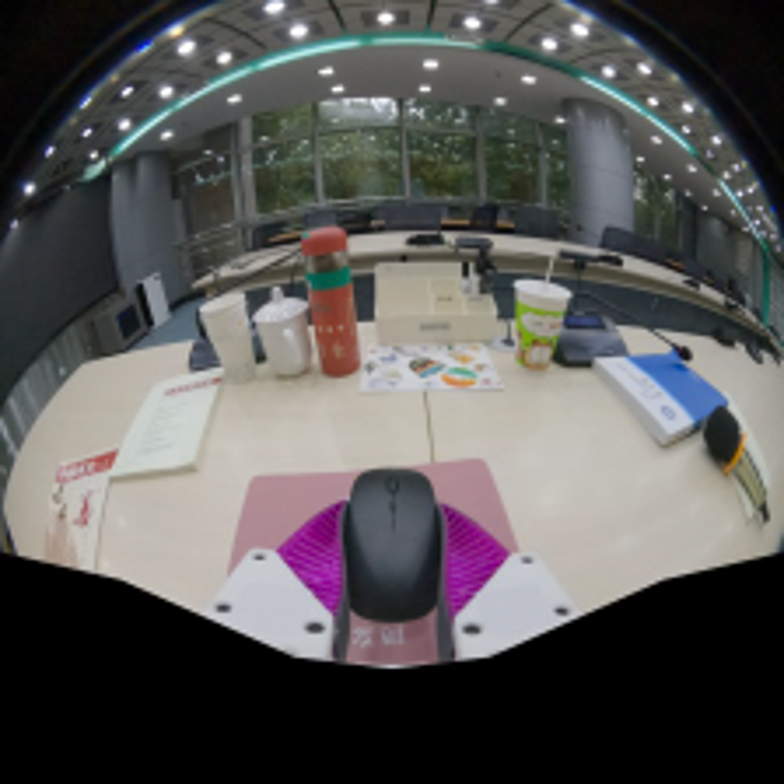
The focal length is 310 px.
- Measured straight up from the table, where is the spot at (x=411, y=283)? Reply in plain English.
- Measured up from the table, the spot at (x=411, y=283) is at 0.091 m.
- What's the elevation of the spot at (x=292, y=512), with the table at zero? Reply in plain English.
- Measured up from the table, the spot at (x=292, y=512) is at 0.000 m.
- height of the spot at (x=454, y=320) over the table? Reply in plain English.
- The spot at (x=454, y=320) is 0.046 m above the table.
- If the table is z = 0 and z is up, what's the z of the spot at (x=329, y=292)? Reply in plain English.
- Measured up from the table, the spot at (x=329, y=292) is at 0.137 m.
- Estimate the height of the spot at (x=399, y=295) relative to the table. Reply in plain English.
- The spot at (x=399, y=295) is 0.075 m above the table.
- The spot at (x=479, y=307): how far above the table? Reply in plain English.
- The spot at (x=479, y=307) is 0.060 m above the table.
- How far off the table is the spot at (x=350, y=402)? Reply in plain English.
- Measured up from the table, the spot at (x=350, y=402) is at 0.000 m.
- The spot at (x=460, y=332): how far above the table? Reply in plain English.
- Measured up from the table, the spot at (x=460, y=332) is at 0.023 m.
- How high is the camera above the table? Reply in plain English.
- The lens's height over the table is 0.254 m.
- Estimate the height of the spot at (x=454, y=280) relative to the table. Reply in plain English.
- Measured up from the table, the spot at (x=454, y=280) is at 0.095 m.
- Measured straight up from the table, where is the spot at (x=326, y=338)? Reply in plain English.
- The spot at (x=326, y=338) is 0.068 m above the table.
